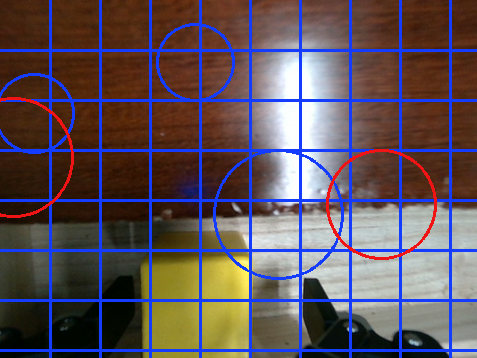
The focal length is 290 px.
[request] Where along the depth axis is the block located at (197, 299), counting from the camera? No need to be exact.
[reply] 12 centimeters
